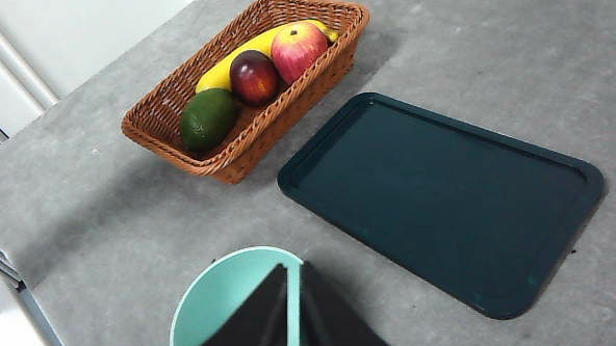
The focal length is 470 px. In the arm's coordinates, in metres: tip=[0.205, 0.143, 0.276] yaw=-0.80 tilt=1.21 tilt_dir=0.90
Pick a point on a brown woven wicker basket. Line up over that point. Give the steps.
Brown woven wicker basket: at (304, 100)
Spot straight below the gripper: below the picture
Offset right in the picture ≈ -0.055 m
Offset up in the picture ≈ 0.375 m
Picture right, in the arm's axes = (cos(yaw), sin(yaw)) = (cos(-0.80), sin(-0.80)) = (0.697, -0.717)
Picture up, in the arm's axes = (-sin(yaw), cos(yaw)) = (0.717, 0.697)
Move = offset right × picture right + offset up × picture up = -0.055 × (0.697, -0.717) + 0.375 × (0.717, 0.697) = (0.231, 0.301) m
Goal = tip + move = (0.205, 0.143) + (0.231, 0.301) = (0.436, 0.444) m
Length of the move = √(0.231² + 0.301²) = 0.379 m
Lined up already (within 0.02 m)? 0.379 ≥ 0.02, so no
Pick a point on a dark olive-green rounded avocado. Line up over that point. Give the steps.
Dark olive-green rounded avocado: at (207, 118)
Spot straight below the gripper: below the picture
Offset right in the picture ≈ -0.164 m
Offset up in the picture ≈ 0.357 m
Picture right, in the arm's axes = (cos(yaw), sin(yaw)) = (cos(-0.80), sin(-0.80)) = (0.697, -0.717)
Picture up, in the arm's axes = (-sin(yaw), cos(yaw)) = (0.717, 0.697)
Move = offset right × picture right + offset up × picture up = -0.164 × (0.697, -0.717) + 0.357 × (0.717, 0.697) = (0.142, 0.366) m
Goal = tip + move = (0.205, 0.143) + (0.142, 0.366) = (0.347, 0.509) m
Length of the move = √(0.142² + 0.366²) = 0.393 m
Lined up already (within 0.02 m)? 0.393 ≥ 0.02, so no
